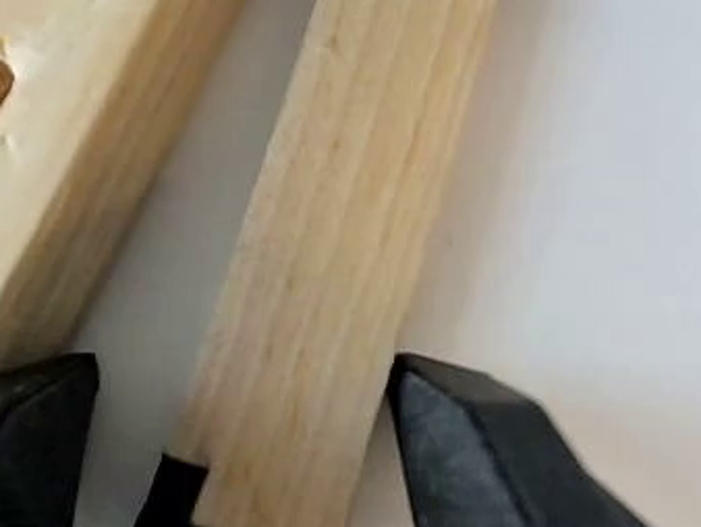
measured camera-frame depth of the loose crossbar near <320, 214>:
9 centimetres
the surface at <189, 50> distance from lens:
10 centimetres
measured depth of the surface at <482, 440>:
7 centimetres
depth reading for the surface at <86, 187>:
9 centimetres
